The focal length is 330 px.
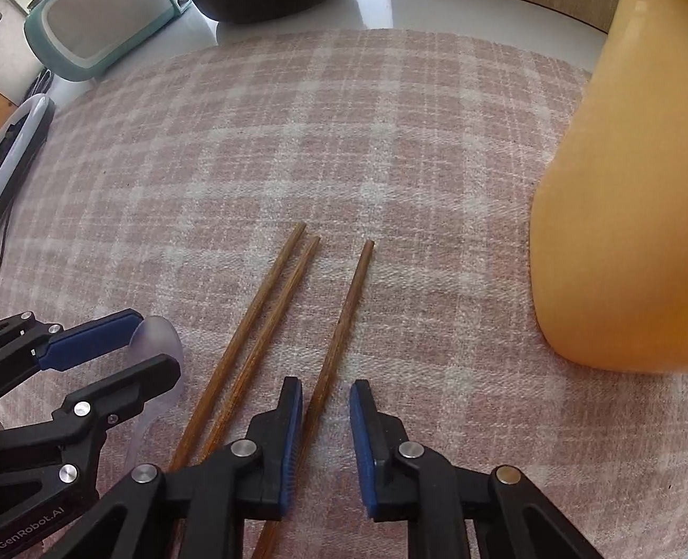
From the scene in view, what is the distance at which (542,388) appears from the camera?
0.115 m

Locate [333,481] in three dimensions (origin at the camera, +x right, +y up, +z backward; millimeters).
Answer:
(-3, -84, -116)

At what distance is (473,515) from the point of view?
6.3cm

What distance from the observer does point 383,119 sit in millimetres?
159

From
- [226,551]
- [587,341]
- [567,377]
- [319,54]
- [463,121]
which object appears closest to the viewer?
[226,551]

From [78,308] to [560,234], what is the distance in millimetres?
256

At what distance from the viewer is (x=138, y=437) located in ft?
0.425

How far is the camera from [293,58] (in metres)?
0.185

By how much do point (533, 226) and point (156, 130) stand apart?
237 mm

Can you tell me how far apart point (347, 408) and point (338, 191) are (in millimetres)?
97

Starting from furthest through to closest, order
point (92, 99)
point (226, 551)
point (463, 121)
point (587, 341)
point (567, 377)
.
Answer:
1. point (92, 99)
2. point (463, 121)
3. point (567, 377)
4. point (587, 341)
5. point (226, 551)

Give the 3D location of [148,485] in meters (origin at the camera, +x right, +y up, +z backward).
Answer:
(-0.046, -0.048, -0.055)

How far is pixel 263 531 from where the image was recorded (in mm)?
111

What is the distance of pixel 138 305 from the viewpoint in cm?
14.9

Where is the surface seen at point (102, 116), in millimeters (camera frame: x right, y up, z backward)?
(-216, 155, -207)

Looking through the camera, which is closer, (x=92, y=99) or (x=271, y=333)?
(x=271, y=333)

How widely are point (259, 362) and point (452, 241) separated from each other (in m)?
0.099

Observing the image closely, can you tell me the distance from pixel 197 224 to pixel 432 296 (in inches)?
4.78

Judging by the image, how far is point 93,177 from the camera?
184mm

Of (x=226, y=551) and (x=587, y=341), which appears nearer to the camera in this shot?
(x=226, y=551)

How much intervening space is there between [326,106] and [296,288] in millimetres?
107

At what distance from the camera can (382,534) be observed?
4.19 inches

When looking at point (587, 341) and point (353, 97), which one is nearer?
point (587, 341)
